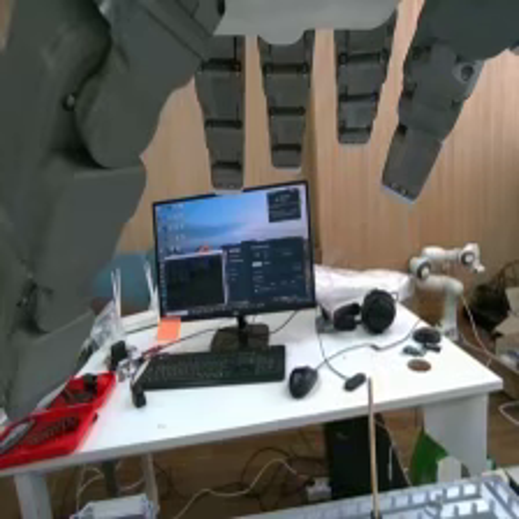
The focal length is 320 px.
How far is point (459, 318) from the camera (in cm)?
298.0
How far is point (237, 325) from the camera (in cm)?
118.3
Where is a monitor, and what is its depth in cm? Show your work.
Position in the image: (246, 253)
Endpoints: (159, 267), (311, 257)
Size in the image = sqrt((311 - 159)^2 + (267 - 257)^2) = 152 px
Real size ≈ 53.5 cm
Depth = focal length * real size / size in the image = 320 * 53.5 / 152 = 112.6 cm
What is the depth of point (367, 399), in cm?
76.6
